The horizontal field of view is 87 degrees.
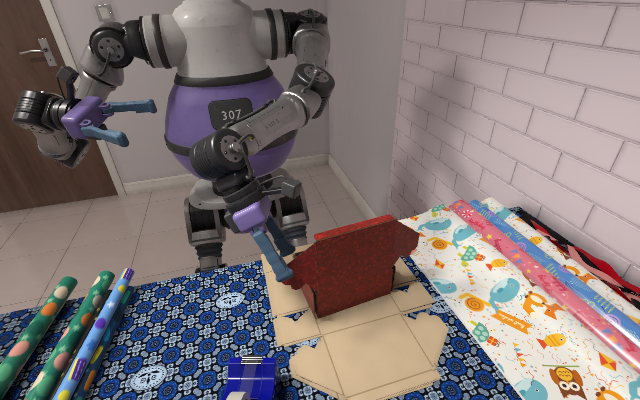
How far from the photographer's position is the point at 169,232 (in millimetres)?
2146

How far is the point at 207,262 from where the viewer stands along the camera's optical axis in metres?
1.25

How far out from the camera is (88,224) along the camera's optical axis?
2.25 meters

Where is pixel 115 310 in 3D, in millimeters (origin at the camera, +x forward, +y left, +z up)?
(672, 405, -219)

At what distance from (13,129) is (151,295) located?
7.311 ft

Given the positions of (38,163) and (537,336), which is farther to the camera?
(38,163)

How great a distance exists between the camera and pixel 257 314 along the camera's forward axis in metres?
0.67

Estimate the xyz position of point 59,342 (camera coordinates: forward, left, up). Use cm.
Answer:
(59.9, 45.9, -25.1)

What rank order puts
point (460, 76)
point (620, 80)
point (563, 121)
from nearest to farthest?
point (620, 80)
point (563, 121)
point (460, 76)

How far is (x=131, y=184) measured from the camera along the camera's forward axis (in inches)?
99.17

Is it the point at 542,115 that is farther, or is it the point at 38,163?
the point at 38,163

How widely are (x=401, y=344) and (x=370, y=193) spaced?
1.54 metres

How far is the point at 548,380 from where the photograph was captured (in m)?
0.54

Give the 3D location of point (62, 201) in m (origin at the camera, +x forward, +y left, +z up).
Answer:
(2.460, 1.866, -0.011)

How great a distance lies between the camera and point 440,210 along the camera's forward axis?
920mm

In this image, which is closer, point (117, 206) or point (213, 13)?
point (213, 13)

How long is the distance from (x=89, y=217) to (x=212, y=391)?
2.27m

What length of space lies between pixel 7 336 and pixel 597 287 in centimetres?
116.3

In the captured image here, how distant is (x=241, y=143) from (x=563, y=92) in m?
0.75

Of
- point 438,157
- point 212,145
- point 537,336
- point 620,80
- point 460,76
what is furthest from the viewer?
point 438,157

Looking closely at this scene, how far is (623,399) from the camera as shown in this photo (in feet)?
1.66

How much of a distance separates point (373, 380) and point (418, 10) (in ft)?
4.20

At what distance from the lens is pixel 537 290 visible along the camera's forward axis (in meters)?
0.67
